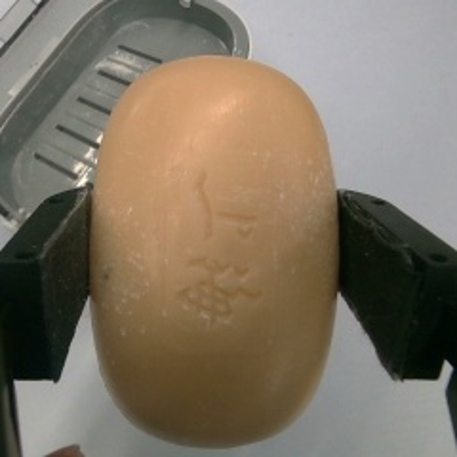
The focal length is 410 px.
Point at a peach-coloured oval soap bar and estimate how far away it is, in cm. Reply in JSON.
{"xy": [216, 206], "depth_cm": 8.0}
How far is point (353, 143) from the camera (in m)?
0.22
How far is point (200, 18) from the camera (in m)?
0.21
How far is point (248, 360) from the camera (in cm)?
7.9
